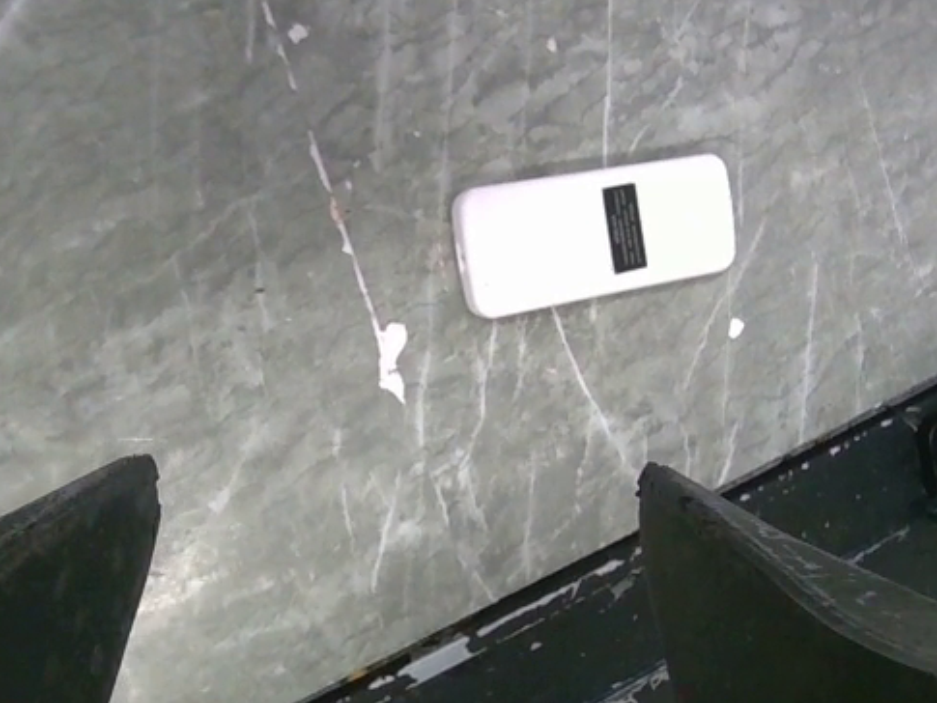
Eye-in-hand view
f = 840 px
How far in front of the end effector tip, along its axis, is the dark label at (626,244) (centimetres)? No need to be exact. Spell it out.
nineteen centimetres
Identify whether the white remote control is left or right of the gripper in the image.
right
Is the dark label at (626,244) to the gripper's left or to its right?
right
